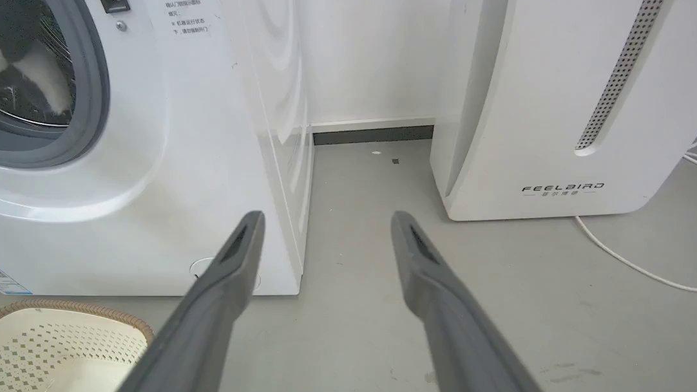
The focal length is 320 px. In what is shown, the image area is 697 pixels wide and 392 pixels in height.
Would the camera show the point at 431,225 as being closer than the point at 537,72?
No

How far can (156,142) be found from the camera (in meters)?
0.344

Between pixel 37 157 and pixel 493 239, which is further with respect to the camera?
pixel 493 239

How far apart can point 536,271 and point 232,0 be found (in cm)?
62.9

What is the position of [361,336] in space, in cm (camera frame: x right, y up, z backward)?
(2.1, -22.9, -51.5)

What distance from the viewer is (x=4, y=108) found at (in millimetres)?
412

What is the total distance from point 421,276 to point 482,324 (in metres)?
0.019

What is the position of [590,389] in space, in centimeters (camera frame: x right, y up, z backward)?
(33.6, -26.9, -44.6)

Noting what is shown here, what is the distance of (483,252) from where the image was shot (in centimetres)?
63.5

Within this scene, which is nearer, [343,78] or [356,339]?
[356,339]

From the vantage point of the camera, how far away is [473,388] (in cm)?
6.2

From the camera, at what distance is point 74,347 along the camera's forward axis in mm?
459

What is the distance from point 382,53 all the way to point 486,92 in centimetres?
34.9

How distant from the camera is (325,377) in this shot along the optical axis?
0.469 m

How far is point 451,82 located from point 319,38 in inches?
13.65

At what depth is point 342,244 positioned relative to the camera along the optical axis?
66.5 cm

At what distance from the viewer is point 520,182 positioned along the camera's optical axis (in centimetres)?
59.4
